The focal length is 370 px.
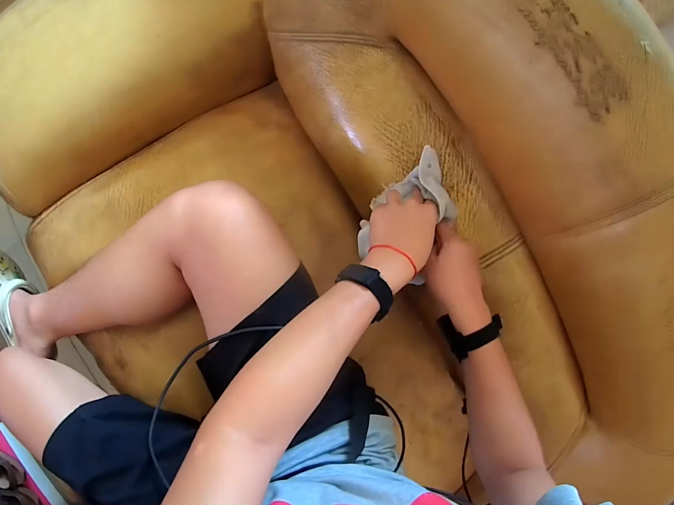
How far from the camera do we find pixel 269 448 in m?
0.292

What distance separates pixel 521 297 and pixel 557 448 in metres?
0.329

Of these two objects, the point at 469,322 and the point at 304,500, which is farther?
the point at 469,322

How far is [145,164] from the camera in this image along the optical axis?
548mm

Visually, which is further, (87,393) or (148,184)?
(148,184)

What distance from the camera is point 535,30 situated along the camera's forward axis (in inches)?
12.36

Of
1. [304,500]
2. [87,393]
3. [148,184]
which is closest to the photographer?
[304,500]

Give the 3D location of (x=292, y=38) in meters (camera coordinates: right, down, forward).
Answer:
(-0.068, -0.353, 0.524)

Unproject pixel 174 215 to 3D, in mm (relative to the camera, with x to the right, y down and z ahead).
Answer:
(-197, -47, 415)

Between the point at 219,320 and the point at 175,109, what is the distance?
1.200 ft

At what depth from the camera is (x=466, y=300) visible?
0.425 metres

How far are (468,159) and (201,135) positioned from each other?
44.6 centimetres

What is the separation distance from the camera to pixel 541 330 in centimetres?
53.4

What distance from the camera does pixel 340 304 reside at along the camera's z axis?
364 mm

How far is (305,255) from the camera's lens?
2.076ft

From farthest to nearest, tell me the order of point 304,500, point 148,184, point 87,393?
point 148,184 → point 87,393 → point 304,500

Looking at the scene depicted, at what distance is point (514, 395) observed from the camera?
0.387 m

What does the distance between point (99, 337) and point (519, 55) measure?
0.751 metres

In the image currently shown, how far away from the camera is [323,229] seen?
63.5 centimetres

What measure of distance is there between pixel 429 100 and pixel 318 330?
1.227 ft

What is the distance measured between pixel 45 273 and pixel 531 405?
0.916 metres

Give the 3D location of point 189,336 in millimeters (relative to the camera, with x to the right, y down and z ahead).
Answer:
(-231, 130, 531)
